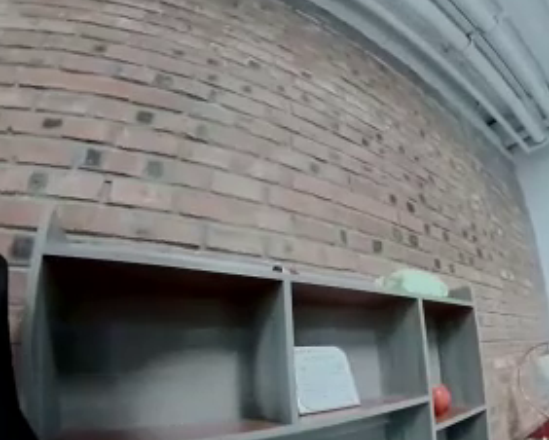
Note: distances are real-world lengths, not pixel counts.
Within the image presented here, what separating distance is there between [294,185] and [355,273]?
0.254 meters

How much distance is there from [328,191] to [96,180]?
0.505 meters

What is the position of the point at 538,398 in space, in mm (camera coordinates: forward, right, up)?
(888, 1301, -809)

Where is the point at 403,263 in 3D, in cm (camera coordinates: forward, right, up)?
(78.2, 36.7, -11.3)

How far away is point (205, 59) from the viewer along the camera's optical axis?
77.8cm

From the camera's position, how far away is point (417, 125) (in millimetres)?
1188

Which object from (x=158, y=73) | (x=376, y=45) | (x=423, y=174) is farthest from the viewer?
(x=376, y=45)

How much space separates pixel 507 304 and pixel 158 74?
59.40 inches

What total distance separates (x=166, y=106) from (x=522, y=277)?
1.735 m

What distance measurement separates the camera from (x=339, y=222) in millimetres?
730

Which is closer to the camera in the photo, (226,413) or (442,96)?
(226,413)

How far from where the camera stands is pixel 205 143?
660 millimetres

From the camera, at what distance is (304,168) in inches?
29.79

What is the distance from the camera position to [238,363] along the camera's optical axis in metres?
0.465

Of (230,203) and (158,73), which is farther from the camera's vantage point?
(158,73)

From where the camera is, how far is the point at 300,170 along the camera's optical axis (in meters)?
0.748

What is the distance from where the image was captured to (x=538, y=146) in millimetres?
1650

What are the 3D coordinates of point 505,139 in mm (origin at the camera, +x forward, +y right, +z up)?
(1973, 1761, 776)

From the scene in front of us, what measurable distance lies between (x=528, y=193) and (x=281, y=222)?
2192 mm

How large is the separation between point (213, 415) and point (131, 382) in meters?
0.138

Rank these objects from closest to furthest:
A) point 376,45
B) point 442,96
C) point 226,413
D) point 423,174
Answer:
1. point 226,413
2. point 423,174
3. point 376,45
4. point 442,96

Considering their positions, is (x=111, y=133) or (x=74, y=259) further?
(x=111, y=133)

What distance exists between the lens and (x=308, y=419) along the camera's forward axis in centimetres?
35.6
